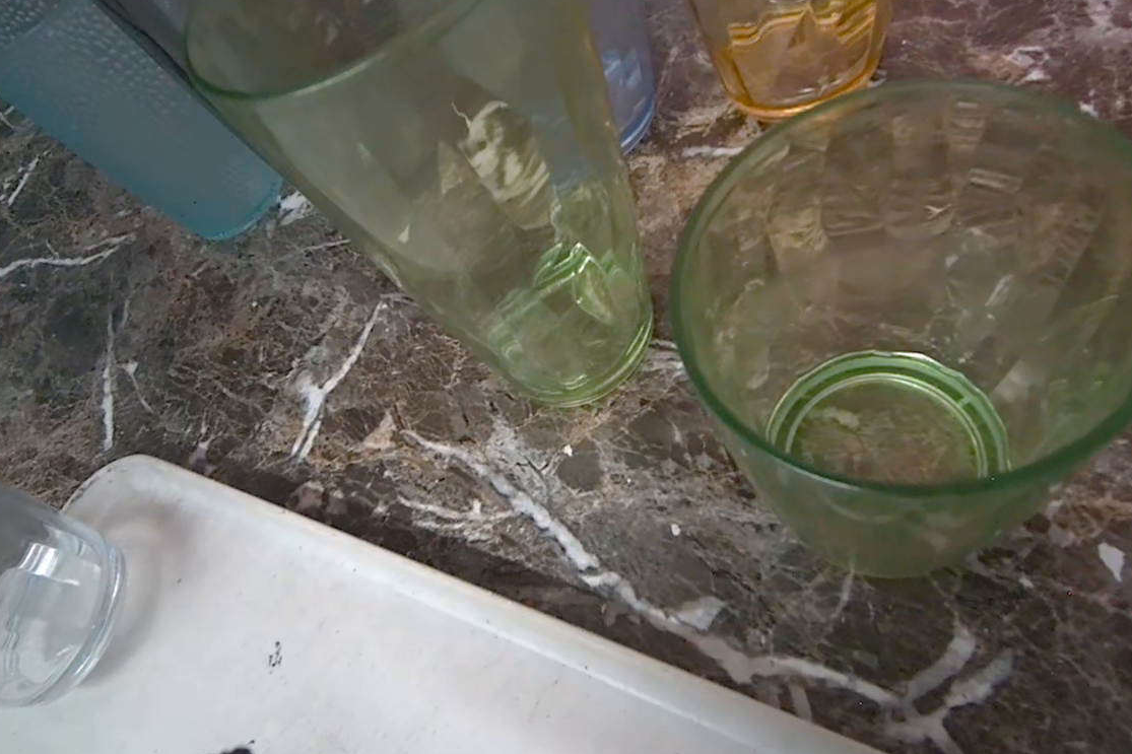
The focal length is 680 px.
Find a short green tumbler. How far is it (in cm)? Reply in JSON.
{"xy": [935, 296], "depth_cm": 17.8}
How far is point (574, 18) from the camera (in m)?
0.145
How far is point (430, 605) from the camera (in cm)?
22.3
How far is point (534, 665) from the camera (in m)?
0.204
